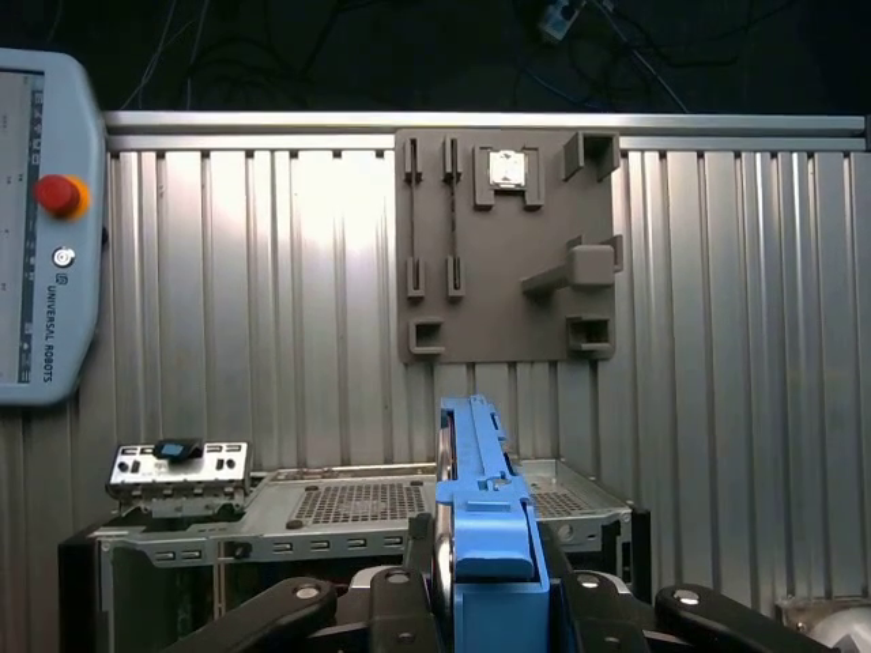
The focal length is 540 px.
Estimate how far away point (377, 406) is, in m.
0.500
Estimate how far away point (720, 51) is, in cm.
138.5
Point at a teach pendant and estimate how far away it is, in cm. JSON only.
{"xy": [41, 231], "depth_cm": 44.4}
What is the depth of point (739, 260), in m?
0.533
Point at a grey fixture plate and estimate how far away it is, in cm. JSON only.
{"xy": [504, 246], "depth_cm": 50.4}
